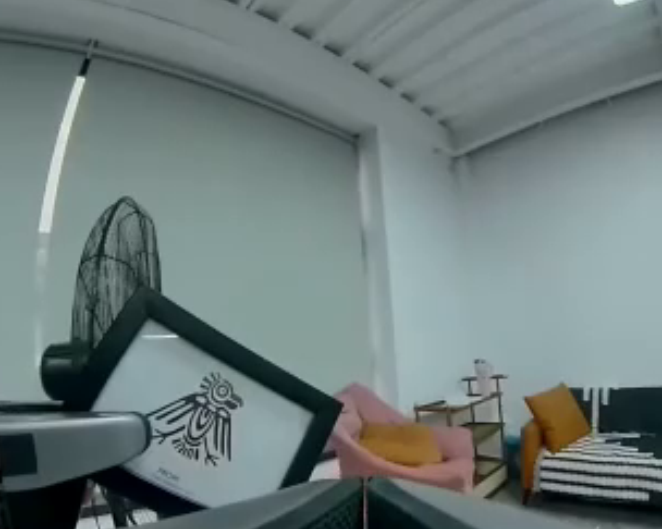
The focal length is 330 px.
The z-distance from the camera to the point at (377, 109) is 2.35 meters.
The camera is separated from the point at (469, 279) by 2.69 meters.
Looking through the camera, the point at (628, 497) is about 0.98 meters away.
The point at (334, 127) is at a depth of 2.39 meters.
